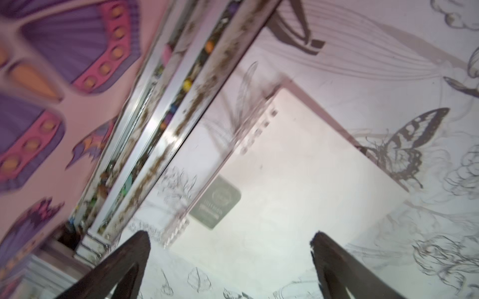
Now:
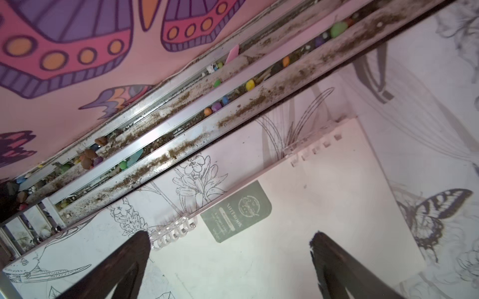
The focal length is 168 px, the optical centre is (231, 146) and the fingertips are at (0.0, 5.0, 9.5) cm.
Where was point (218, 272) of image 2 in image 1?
[221, 249]
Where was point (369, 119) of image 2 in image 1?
[305, 78]
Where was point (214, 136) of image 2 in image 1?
[177, 145]
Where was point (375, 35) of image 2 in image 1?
out of view
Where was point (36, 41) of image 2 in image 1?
out of view
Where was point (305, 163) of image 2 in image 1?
[253, 147]
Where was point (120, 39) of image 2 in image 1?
[46, 119]
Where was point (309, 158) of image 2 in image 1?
[255, 142]
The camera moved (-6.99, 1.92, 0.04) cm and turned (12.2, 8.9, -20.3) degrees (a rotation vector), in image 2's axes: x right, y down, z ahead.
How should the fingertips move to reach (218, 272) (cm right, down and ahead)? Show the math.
Same point in image 1: (221, 249)
Lens distortion: small
Without the rotation = (221, 249) rotated by (-12.2, -8.9, 20.3) degrees = (140, 294)
Disparity in x = 140 - 218 = -78 px
Pixels from centre = 140 - 231 = -91 px
Depth = (focal length × move right - pixels from centre × move ahead) / disparity = (168 × (-6.99) - (-91) × 0.04) / (-78) = (-1174.32 - (-3.64)) / (-78) = -1170.68 / (-78) = 15.0 cm
Right of the camera ≈ -1.2 cm
Down from the camera ≈ 10.6 cm
Offset = (right, down, depth) - fingertips = (-1.2, 10.6, 15.0) - (0.0, 5.0, 9.5) = (-1.2, 5.6, 5.5) cm
Would closing now pinch that exact spot? no
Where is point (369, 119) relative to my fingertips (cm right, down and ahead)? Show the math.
Same point in image 1: (305, 78)
Lens distortion: small
Without the rotation = (305, 78) rotated by (-12.2, -8.9, 20.3) degrees = (284, 141)
Disparity in x = 284 - 369 = -85 px
Pixels from centre = 284 - 231 = 53 px
Depth = (focal length × move right - pixels from centre × move ahead) / disparity = (168 × (-6.99) - 53 × 0.04) / (-85) = (-1174.32 - 2.12) / (-85) = -1176.44 / (-85) = 13.8 cm
Right of the camera = (x - centre x) × depth / focal length = (369 - 231) × 13.8 / 168 = 11.3 cm
Down from the camera = (y - centre y) × depth / focal length = (119 - 146) × 13.8 / 168 = -2.2 cm
Offset = (right, down, depth) - fingertips = (11.3, -2.2, 13.8) - (0.0, 5.0, 9.5) = (11.3, -7.2, 4.3) cm
Would closing now pinch that exact spot? no
